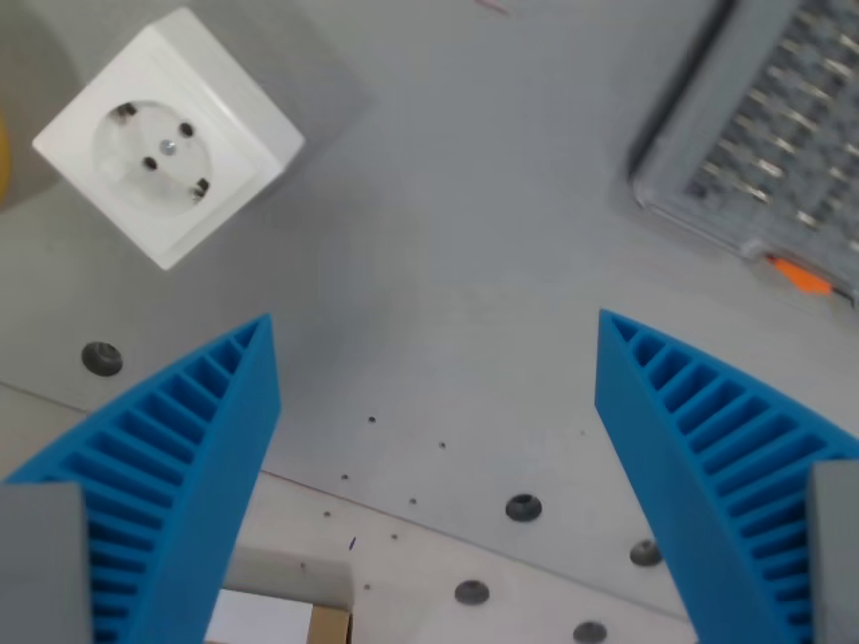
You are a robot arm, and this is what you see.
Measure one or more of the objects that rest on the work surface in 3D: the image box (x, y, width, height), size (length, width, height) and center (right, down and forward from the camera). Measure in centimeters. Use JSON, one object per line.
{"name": "white power socket", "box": [34, 8, 271, 262], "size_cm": [6.1, 6.1, 5.0], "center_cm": [-9.0, -6.7, 29.8]}

